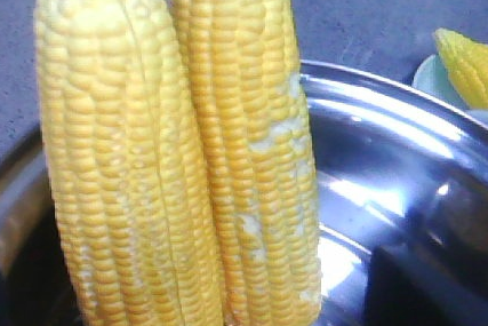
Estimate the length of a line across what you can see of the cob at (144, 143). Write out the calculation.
Physical size ≈ 4.5 cm
Endpoints: (47, 160), (198, 134)
Size in the image = √((198 - 47)² + (160 - 134)²) = 153 px
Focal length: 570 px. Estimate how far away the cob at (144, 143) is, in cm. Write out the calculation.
Depth = focal length × physical size / size in the image = 570 × 4.5 / 153 = 16.8 cm
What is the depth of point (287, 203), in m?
0.197
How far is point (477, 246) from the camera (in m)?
0.234
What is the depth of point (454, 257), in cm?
24.3
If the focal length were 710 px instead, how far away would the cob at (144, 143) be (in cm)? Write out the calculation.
Depth = focal length × physical size / size in the image = 710 × 4.5 / 153 = 20.9 cm
